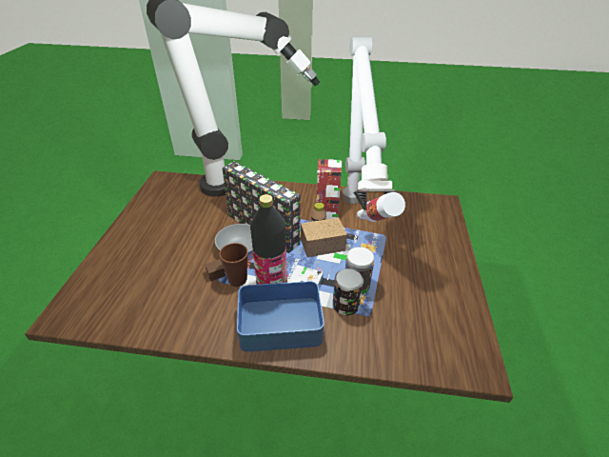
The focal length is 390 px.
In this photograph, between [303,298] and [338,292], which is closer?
[338,292]

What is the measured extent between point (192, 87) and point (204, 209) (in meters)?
0.41

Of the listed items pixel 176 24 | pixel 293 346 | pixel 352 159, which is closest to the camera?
pixel 293 346

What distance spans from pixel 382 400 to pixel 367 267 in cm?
92.5

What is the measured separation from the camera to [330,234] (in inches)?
47.20

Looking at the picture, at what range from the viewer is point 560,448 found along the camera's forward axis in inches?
61.06

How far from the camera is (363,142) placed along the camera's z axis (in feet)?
3.63

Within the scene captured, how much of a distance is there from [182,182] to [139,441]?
1036 millimetres

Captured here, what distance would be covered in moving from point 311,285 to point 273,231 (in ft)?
0.67

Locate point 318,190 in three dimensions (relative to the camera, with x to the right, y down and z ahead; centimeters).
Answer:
(4.5, -12.2, 127.8)

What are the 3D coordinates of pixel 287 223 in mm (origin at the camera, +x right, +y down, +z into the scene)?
(-49, -15, 1156)

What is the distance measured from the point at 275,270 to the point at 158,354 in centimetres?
35.6

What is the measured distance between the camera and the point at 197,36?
2.61 metres

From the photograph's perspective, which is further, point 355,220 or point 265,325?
point 355,220

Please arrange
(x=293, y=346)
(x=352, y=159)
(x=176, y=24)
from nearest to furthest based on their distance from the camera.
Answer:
(x=293, y=346) → (x=176, y=24) → (x=352, y=159)

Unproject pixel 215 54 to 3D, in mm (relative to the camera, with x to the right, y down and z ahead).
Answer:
(-601, -1172, 2666)

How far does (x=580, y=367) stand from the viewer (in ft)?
5.96

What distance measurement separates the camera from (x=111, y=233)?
130.4 centimetres

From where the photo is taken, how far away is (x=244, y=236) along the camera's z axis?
127.9 centimetres

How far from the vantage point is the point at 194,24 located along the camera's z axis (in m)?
1.13

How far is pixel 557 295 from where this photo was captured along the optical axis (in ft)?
7.03

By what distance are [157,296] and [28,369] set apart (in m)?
1.18
